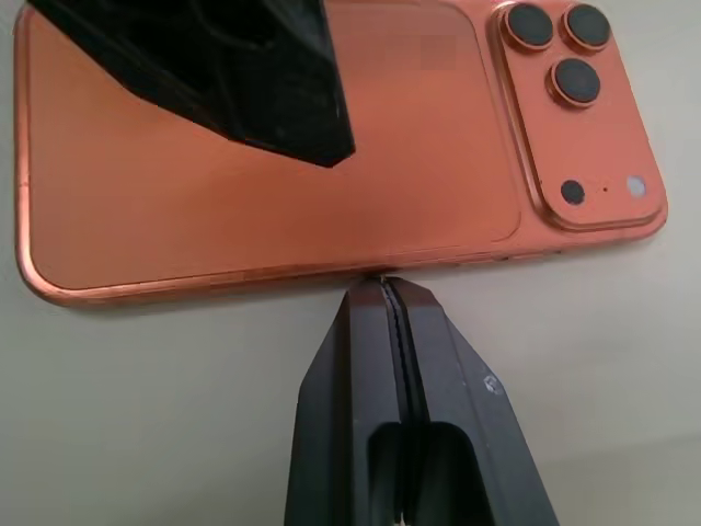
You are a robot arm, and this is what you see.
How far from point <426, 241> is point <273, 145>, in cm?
5 cm
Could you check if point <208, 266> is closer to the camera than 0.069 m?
no
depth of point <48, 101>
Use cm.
9 cm
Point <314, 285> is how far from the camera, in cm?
10 cm
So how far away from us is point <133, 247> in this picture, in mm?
88 mm
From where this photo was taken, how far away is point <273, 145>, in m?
0.07 m
